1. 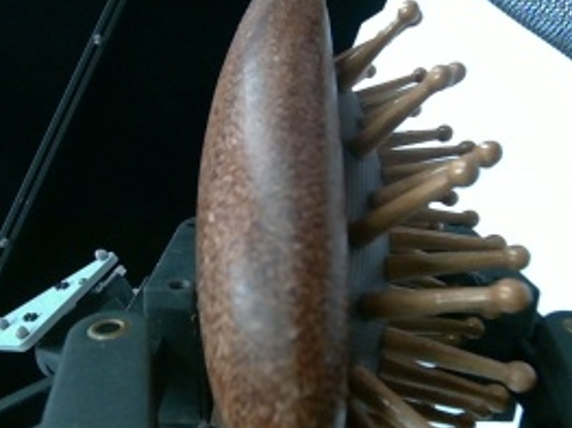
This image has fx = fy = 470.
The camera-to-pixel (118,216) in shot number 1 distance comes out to 1201 millimetres.
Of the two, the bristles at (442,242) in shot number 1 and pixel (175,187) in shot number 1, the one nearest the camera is the bristles at (442,242) in shot number 1.
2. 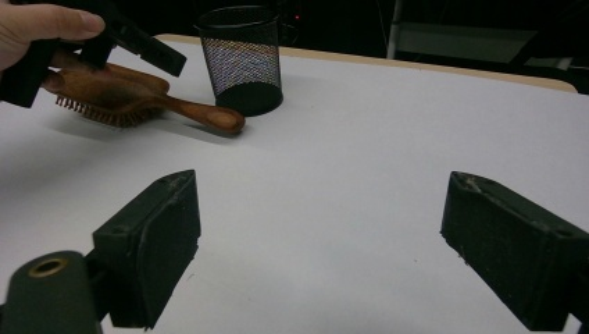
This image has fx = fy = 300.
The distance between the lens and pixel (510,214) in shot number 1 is 280 millimetres.
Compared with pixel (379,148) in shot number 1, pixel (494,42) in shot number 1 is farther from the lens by 274 millimetres.
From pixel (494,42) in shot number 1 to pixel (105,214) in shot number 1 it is 1036 millimetres.
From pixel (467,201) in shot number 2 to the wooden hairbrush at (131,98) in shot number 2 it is 336 millimetres.
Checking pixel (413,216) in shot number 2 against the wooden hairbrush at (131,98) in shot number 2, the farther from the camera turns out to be the wooden hairbrush at (131,98) in shot number 2.
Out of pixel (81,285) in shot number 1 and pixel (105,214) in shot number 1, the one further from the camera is pixel (105,214) in shot number 1.
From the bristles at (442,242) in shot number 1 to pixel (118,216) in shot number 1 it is 1206 millimetres.
